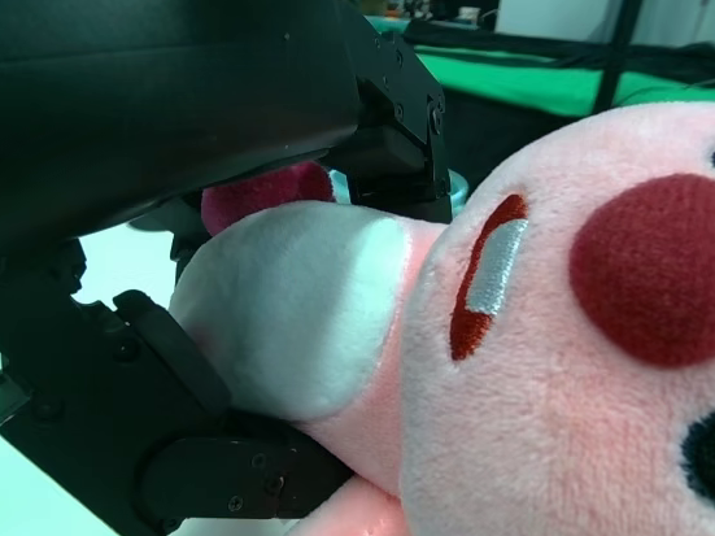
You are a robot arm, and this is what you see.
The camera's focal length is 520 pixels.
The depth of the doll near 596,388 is 6 centimetres.
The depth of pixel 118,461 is 8 centimetres.
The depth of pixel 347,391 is 9 centimetres.
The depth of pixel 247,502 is 9 centimetres.
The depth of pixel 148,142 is 6 centimetres.
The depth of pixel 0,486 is 21 centimetres.
